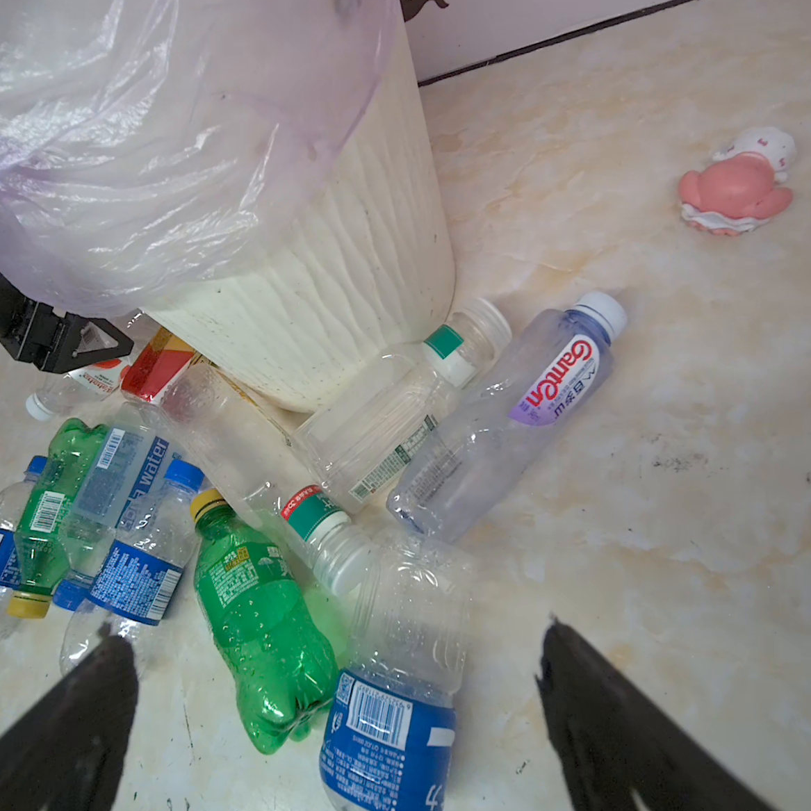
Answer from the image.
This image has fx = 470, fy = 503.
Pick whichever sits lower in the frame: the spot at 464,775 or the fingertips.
the spot at 464,775

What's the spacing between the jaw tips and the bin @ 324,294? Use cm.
20.7

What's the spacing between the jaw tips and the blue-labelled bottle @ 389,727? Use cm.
16.6

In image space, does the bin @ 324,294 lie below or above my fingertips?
above

